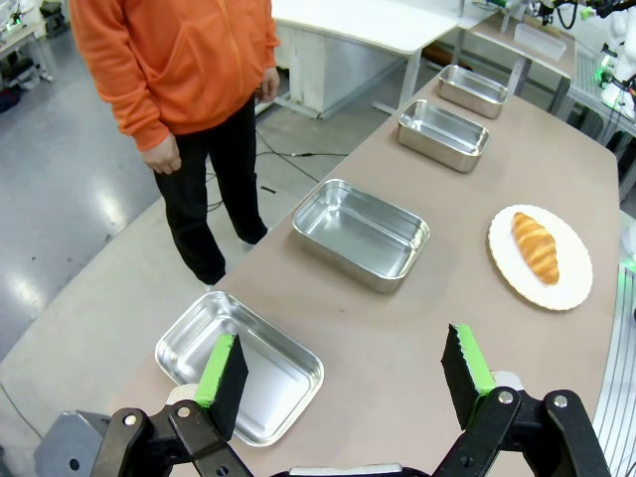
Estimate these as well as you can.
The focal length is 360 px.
Judging from the image, how far is the surface at x=571, y=131 from the surface at x=155, y=209? A rough figure will do.
Answer:
Around 6 ft.
Let me know whether the surface at x=155, y=209 is farther from the camera than 4.2 ft.
Answer:
Yep.
Need depth of the surface at x=57, y=89 from the camera. A rough figure will do.
Answer:
Around 9 ft.
Which is nearer to the camera, would you say: the surface at x=281, y=119 or the surface at x=428, y=309?
Answer:
The surface at x=428, y=309.
So how far away from us is the surface at x=618, y=264 in this picture? A rough figure will do.
Answer:
Around 2 ft.
Which of the surface at x=50, y=136 and the surface at x=571, y=131 is the camera farther from?
Answer:
The surface at x=50, y=136.
What is the Euclidean distance between the surface at x=50, y=136 and the surface at x=57, y=89? A rough figure will do.
Answer:
Around 3 ft.
Judging from the image, how far is the surface at x=428, y=309 from the surface at x=281, y=119? A rough figure will do.
Answer:
Around 6 ft.
